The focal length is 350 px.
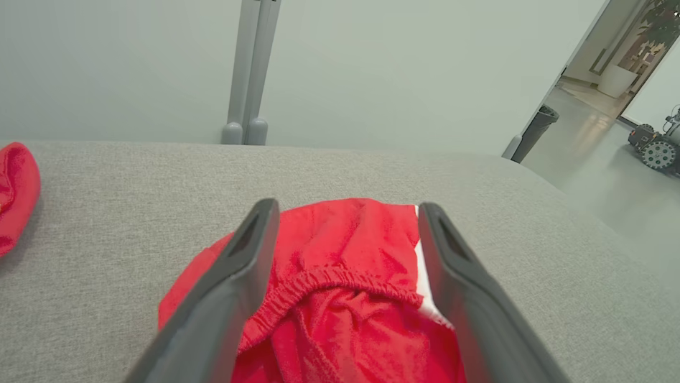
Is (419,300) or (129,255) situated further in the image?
(129,255)

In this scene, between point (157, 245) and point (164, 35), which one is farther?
point (164, 35)

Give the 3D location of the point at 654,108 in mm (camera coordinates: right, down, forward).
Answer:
(2969, -782, 3220)

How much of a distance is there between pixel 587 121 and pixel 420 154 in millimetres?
3527

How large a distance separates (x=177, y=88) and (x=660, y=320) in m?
0.71

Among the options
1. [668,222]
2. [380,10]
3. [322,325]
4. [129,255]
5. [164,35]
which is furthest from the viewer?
[668,222]

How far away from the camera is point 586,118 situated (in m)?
3.31

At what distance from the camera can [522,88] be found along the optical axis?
3.335 ft

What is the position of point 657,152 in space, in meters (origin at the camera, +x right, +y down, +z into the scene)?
(2.228, -0.273, 2.397)

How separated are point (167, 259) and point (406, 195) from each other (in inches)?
9.87

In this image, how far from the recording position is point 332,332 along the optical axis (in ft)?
0.49

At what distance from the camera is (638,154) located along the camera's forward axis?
2.56m

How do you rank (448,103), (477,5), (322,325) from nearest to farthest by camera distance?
(322,325) < (477,5) < (448,103)

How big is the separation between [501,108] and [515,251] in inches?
31.20

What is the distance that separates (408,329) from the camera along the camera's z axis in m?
0.16

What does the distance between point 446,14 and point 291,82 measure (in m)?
0.36

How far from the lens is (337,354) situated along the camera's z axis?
140 mm

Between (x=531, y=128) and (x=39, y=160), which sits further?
(x=531, y=128)

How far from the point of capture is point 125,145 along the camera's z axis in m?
0.33

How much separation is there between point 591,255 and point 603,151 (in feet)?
8.89

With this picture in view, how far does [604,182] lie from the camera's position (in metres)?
2.03

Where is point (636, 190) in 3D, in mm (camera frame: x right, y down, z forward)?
(1802, -9, 2085)

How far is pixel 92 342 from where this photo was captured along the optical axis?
17.3 cm
